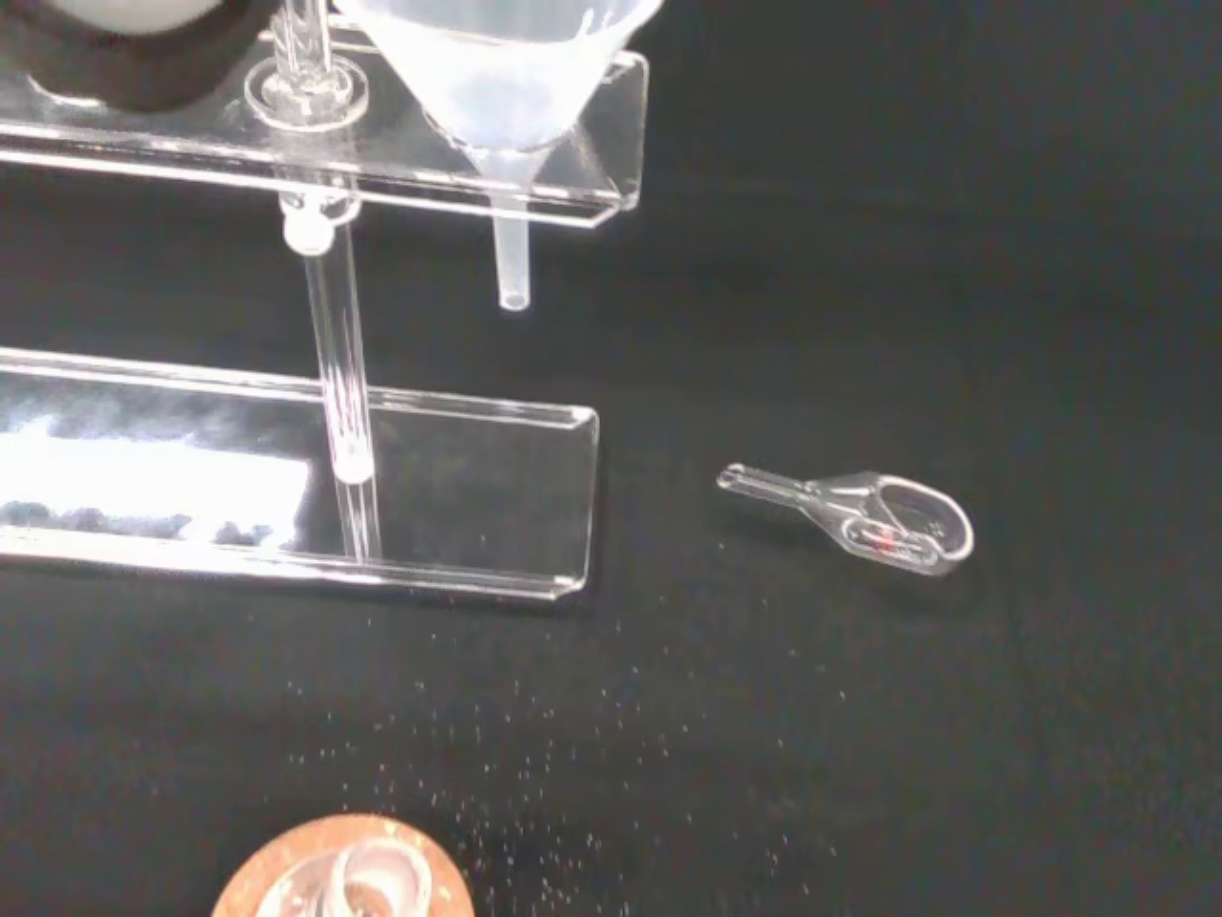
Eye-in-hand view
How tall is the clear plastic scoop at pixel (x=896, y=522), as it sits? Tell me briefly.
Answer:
It stands 1 inch high.
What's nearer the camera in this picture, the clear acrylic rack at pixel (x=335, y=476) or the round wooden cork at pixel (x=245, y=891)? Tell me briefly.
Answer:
The round wooden cork is the nearer one.
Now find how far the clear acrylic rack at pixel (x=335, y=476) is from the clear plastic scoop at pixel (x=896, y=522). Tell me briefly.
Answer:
~9 inches
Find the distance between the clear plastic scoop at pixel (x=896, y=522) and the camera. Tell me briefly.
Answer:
19 inches from the camera.
